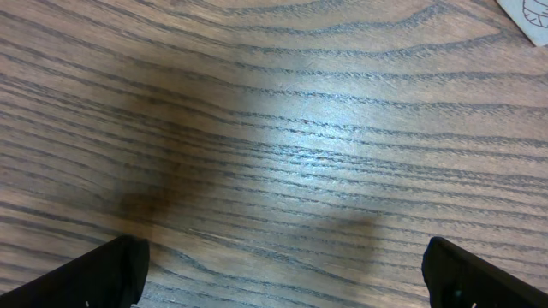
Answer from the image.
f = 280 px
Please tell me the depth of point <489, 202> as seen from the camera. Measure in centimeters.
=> Looks like 12.7cm.
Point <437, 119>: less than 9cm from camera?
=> No
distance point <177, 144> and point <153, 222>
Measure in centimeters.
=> Roughly 3.2cm.
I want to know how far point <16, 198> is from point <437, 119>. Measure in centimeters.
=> Around 17.1cm, point to point.
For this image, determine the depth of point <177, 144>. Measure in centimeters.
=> The camera is 10.7cm from point <177, 144>.
